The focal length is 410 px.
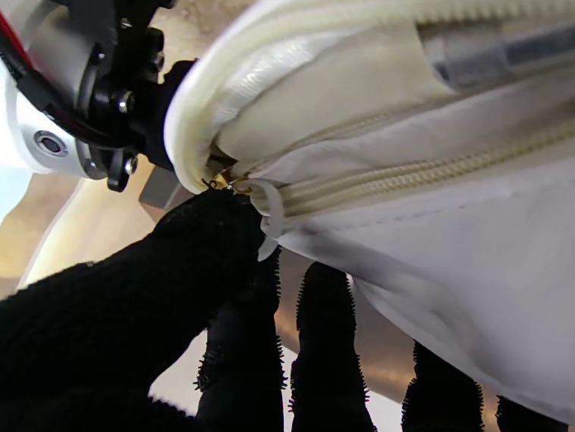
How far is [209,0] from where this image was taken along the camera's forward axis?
290mm

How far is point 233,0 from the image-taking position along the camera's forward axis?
0.906 feet

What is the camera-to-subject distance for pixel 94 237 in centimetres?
89.9

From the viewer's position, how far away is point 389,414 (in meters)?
0.473

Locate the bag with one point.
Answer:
(548, 292)

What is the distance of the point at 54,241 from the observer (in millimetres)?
905

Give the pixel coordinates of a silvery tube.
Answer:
[548, 38]

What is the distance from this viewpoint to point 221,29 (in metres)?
0.316
